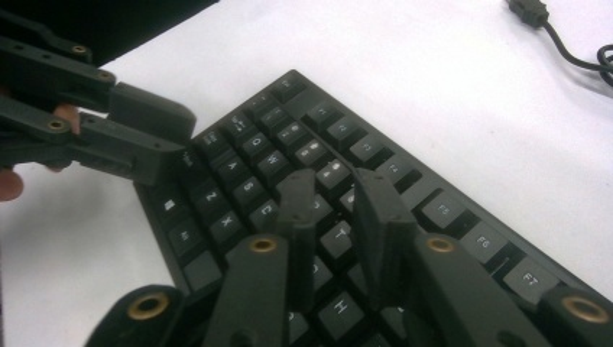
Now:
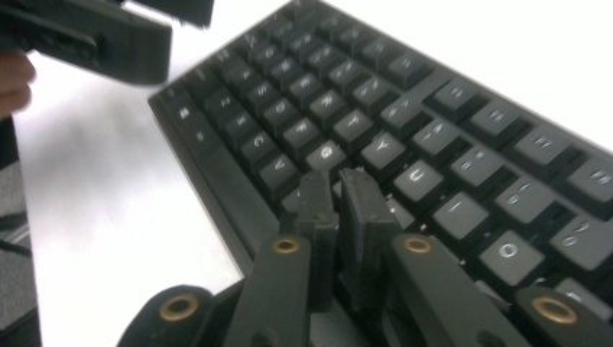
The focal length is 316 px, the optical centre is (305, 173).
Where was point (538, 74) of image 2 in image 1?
[524, 174]
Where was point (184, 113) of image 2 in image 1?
[169, 204]
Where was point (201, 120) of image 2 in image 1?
[186, 214]
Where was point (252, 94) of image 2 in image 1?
[238, 190]
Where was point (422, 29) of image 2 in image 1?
[410, 113]
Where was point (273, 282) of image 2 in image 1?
on the gripper
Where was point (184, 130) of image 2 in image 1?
[168, 226]
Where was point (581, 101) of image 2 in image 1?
[567, 210]
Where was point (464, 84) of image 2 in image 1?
[452, 198]
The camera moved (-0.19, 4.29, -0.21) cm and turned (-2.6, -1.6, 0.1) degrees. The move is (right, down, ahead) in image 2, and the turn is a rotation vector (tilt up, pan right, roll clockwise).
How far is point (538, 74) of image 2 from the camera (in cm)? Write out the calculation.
In image 1: (524, 174)
Lens distortion: small
With the camera's turn undone = (524, 174) rotated by (2.6, 1.6, -0.1) degrees = (538, 159)
Shift in y = 159 - 74 = 85 px
Pixels from centre = 159 - 173 = -14 px
Depth = (focal length * move down - pixels from centre * move ahead) / shift = (316 * 4.29 - (-14) * (-0.21)) / 85 = (1355.64 - 2.94) / 85 = 1352.7 / 85 = 15.9 cm
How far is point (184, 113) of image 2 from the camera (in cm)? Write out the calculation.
In image 1: (169, 204)
Lens distortion: small
With the camera's turn undone = (169, 204) rotated by (2.6, 1.6, -0.1) degrees = (180, 190)
Shift in y = 190 - 113 = 77 px
Pixels from centre = 190 - 173 = 17 px
Depth = (focal length * move down - pixels from centre * move ahead) / shift = (316 * 4.29 - 17 * (-0.21)) / 77 = (1355.64 - (-3.57)) / 77 = 1359.21 / 77 = 17.7 cm
